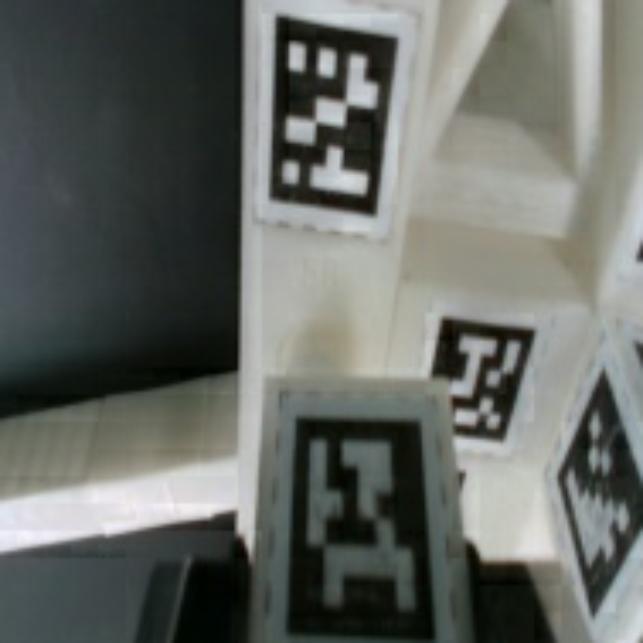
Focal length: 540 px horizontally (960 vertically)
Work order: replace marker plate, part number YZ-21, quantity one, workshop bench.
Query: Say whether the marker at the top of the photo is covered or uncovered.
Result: Uncovered.
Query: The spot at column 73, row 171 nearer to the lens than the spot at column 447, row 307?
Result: Nope.
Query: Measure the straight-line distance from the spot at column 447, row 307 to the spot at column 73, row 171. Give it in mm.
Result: Roughly 164 millimeters.
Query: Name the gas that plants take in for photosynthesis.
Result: Carbon dioxide.
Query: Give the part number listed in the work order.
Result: The part number is YZ-21.
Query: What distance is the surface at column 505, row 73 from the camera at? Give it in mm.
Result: Close to 132 millimeters.
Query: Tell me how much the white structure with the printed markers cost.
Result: Can't tell from the photo.
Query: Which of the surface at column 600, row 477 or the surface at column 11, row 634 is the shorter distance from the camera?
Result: The surface at column 600, row 477 sits closer.
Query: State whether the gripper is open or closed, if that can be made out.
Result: It isn't clear from this view whether the gripper is open or closed.
